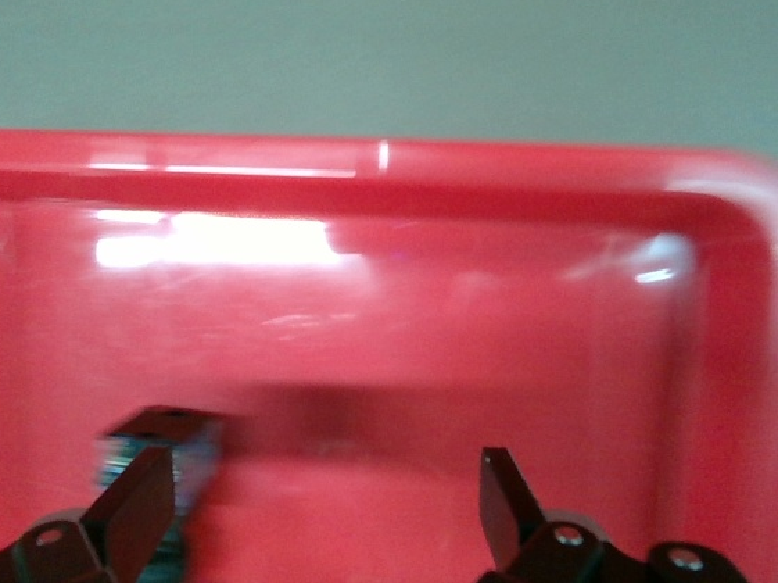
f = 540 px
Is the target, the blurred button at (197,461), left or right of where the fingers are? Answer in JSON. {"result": "left"}
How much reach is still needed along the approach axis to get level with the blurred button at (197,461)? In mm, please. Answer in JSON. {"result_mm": 32}
